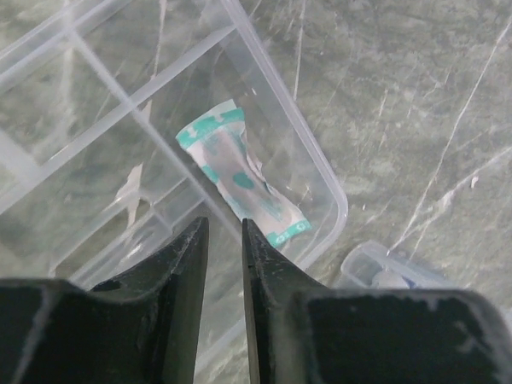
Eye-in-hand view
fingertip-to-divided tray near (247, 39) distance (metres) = 0.089
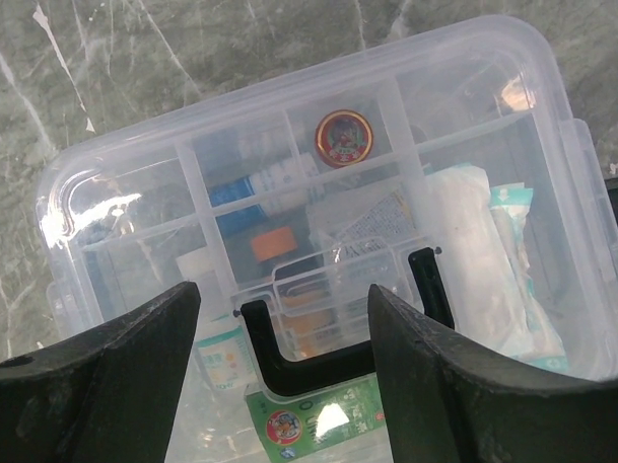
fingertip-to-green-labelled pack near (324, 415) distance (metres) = 0.054
